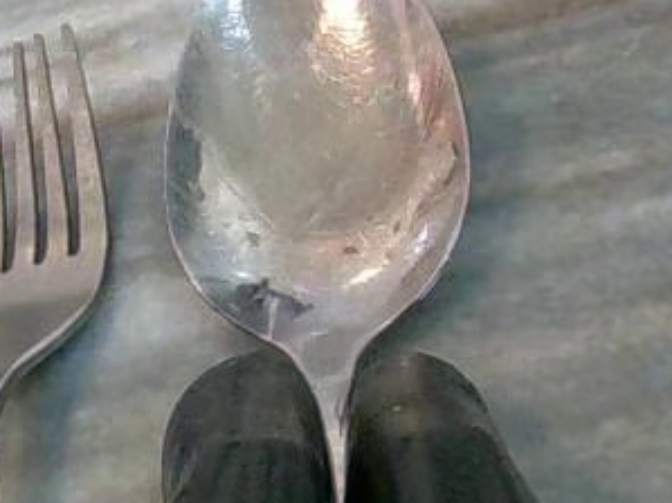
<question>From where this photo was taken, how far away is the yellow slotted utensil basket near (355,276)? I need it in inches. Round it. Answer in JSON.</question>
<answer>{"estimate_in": null}</answer>
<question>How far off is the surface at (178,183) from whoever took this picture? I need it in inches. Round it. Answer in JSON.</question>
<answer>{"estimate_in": 5}</answer>
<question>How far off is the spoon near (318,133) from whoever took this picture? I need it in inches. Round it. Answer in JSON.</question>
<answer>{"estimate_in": 5}</answer>
